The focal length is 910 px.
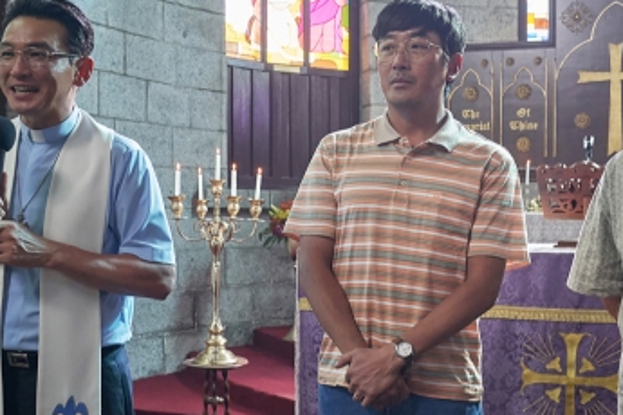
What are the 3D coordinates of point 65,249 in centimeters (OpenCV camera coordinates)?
(-47, 8, 180)

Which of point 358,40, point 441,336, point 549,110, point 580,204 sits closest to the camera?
point 441,336

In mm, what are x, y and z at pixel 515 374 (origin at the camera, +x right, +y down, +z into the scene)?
(639, 524, 2801)

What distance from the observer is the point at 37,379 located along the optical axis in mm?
1859

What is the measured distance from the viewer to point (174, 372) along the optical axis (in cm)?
601

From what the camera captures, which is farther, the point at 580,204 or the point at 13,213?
the point at 580,204

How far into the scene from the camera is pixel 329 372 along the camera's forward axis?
1794 mm

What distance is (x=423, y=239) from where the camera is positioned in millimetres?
1761

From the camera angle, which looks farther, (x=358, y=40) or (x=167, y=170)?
(x=358, y=40)

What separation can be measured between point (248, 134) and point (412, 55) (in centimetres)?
503

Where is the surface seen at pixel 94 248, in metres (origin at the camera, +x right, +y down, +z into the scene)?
(-0.44, 0.08, 1.90)

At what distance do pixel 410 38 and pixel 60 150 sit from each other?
75 cm

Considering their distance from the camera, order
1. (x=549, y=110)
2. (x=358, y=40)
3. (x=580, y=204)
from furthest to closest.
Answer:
(x=358, y=40)
(x=549, y=110)
(x=580, y=204)

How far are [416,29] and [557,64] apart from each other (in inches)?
165

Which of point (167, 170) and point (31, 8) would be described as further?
point (167, 170)

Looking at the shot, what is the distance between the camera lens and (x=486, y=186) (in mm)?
1796

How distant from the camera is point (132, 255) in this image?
1.87m

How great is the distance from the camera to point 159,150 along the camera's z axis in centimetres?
597

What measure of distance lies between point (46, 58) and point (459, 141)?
82cm

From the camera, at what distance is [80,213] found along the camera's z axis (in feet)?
6.21

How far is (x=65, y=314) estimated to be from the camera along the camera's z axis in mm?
1847

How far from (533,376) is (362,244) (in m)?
1.22

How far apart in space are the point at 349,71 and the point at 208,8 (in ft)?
4.34
